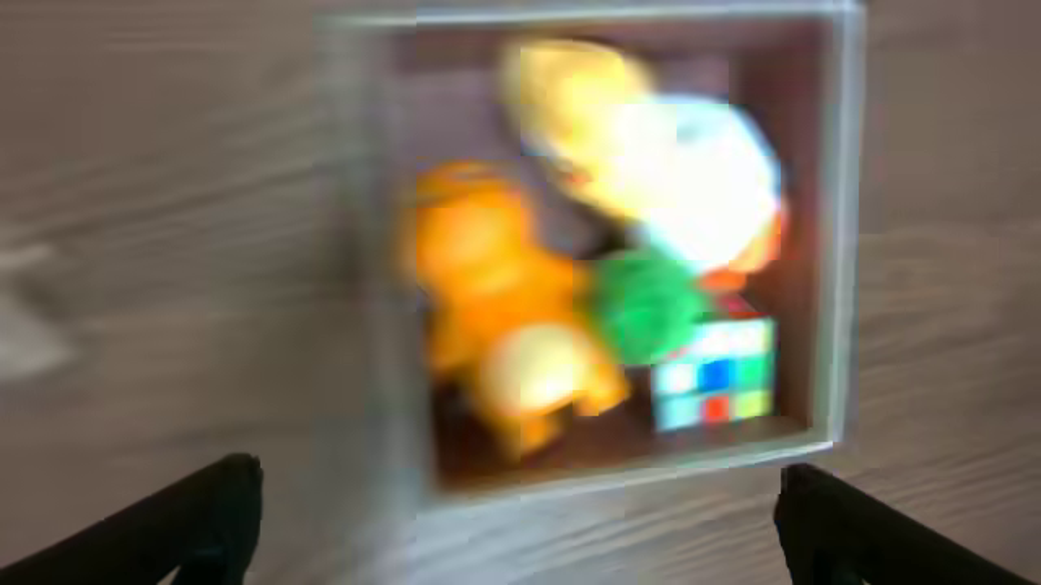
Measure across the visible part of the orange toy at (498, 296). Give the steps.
Real size ≈ 13.7 cm
Edge pixels: (449, 165), (552, 437)
Apparent size = sqrt((552 - 449)^2 + (437 - 165)^2) = 291 px
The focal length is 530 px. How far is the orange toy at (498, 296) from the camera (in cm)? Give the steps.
Distance from the camera = focal length * real size / apparent size = 530 * 13.7 / 291 = 25.0 cm
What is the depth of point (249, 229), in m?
0.28
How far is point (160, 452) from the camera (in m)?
0.29
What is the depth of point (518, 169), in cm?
28.8
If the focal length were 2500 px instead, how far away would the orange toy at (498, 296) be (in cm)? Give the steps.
Distance from the camera = focal length * real size / apparent size = 2500 * 13.7 / 291 = 117.7 cm
